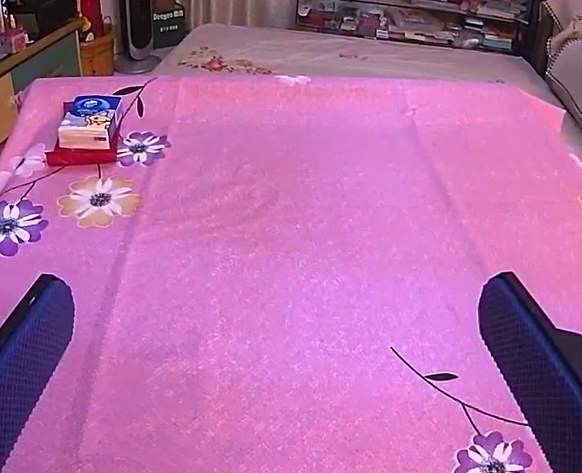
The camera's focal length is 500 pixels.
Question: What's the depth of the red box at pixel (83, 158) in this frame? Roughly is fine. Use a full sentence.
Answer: Relative to the camera, the red box at pixel (83, 158) sits at a depth of 440 millimetres.

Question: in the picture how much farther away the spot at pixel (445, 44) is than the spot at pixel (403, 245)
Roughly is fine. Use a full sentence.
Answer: The camera's distance to the spot at pixel (445, 44) is greater than its distance to the spot at pixel (403, 245) by 2007 millimetres.

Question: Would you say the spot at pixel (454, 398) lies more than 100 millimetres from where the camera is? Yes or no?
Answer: Yes

